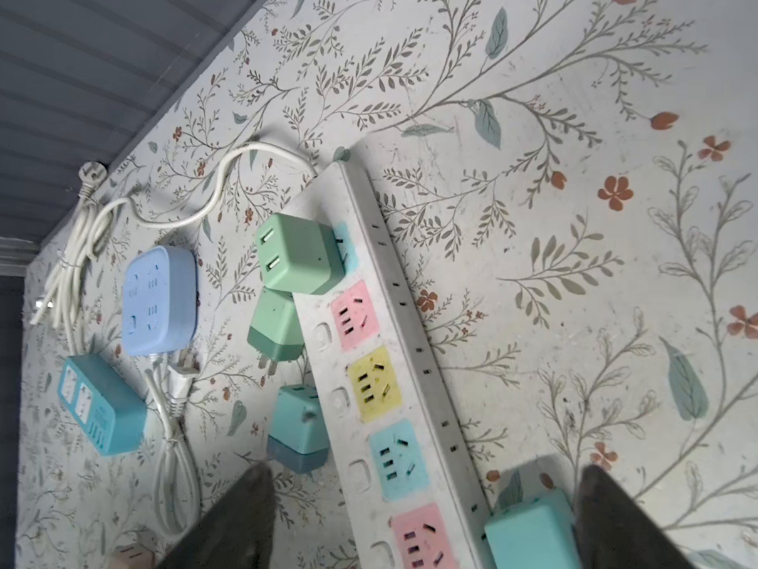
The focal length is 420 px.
[request] To come at the green plug seen at [274, 336] from its side facing the gripper, should you approach it from its left or right, in the camera's view?
[reply] Right.
[request] Which way would a fan aimed from the white power strip seen at [424, 552] at the teal plug seen at [294, 242] push the air, left or right as seen by the camera?
[reply] Left.
[request] If a detector's box slid from the white power strip seen at [424, 552] onto the green plug seen at [274, 336] by mistake, did it slide left or right?
[reply] Left.
[request] If fog creeps into the image from the top edge, which of the green plug seen at [274, 336] or the white power strip seen at [424, 552] is swallowed first?
[reply] The green plug.
